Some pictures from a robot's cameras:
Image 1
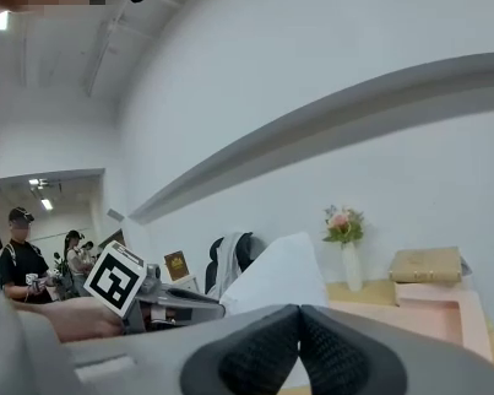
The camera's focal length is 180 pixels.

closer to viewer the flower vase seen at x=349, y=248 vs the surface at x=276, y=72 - the flower vase seen at x=349, y=248
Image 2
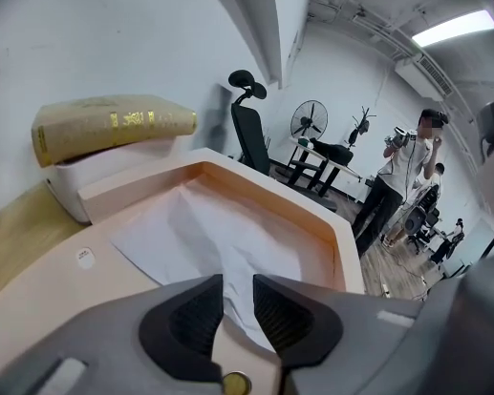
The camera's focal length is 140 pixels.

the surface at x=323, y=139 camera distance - 2.689 meters
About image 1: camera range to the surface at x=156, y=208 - 1.966 meters
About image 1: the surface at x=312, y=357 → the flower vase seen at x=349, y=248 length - 0.658 meters
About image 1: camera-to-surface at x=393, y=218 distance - 0.565 meters
